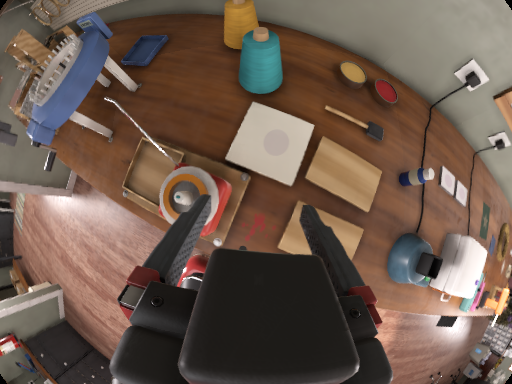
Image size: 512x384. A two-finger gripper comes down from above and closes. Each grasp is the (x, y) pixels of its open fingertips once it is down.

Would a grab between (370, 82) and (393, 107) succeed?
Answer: Yes

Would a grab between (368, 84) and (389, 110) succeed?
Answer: Yes

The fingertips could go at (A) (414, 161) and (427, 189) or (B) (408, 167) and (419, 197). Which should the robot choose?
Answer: A

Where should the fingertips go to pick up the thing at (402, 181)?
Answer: [[418, 163], [422, 188]]

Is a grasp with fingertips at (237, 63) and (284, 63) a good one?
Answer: No

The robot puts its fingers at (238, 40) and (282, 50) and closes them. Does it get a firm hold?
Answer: Yes

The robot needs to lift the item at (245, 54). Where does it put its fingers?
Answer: [[237, 47], [284, 47]]

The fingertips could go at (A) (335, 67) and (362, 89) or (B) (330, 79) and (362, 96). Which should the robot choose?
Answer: A

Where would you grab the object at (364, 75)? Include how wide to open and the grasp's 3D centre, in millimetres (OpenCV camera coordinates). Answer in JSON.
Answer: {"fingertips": [[335, 66], [364, 87]], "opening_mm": 90, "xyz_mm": [240, -294, 379]}

